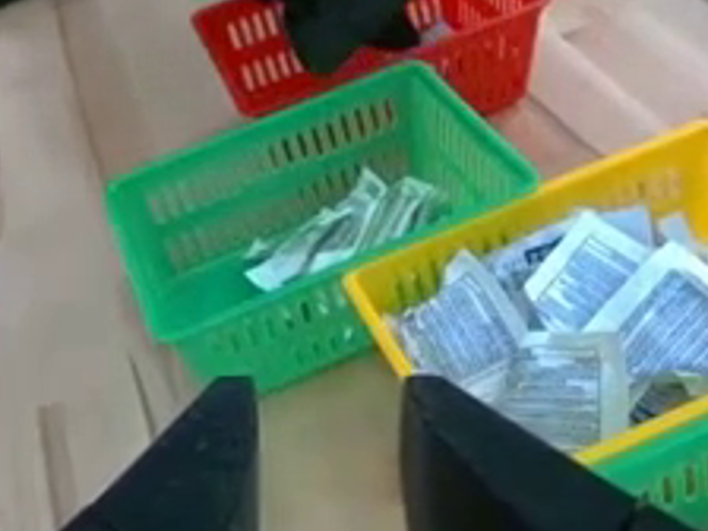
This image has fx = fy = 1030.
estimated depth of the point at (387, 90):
17.6 inches
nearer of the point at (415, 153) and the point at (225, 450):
the point at (225, 450)
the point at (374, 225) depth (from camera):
16.3 inches
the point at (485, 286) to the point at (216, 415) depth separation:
9.4 inches
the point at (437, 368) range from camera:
12.9 inches
